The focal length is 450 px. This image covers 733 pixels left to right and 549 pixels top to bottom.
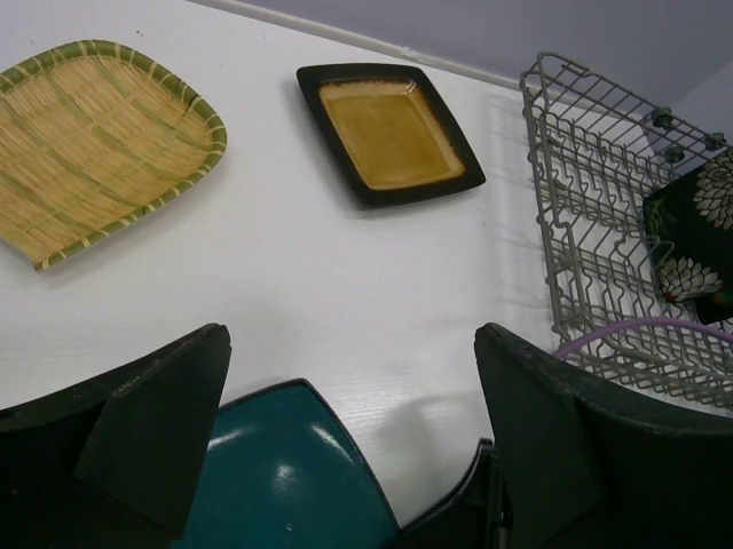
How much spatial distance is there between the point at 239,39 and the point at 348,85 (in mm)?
135

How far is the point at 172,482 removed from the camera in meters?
0.11

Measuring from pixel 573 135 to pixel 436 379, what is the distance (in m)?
0.50

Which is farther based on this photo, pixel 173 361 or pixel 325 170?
pixel 325 170

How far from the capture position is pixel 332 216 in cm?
46.4

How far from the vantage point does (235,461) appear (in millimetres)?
318

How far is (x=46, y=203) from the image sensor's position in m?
0.34

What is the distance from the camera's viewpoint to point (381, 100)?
559 millimetres

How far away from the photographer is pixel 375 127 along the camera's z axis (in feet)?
1.75

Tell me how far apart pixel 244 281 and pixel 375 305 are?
126mm

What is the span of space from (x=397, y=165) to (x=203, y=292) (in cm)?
26.9

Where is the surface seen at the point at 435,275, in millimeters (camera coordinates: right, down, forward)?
(72, -6, 487)

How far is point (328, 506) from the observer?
0.33 metres

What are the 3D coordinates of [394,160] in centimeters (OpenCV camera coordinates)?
(2.9, -14.1, 52.5)

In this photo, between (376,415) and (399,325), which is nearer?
(376,415)

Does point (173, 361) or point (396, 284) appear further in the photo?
point (396, 284)

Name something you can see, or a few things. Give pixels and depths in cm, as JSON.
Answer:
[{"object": "amber plate", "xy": [391, 129], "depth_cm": 54.3}, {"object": "rack", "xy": [596, 228], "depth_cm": 63.7}]

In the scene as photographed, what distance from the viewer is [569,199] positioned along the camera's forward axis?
0.63 metres
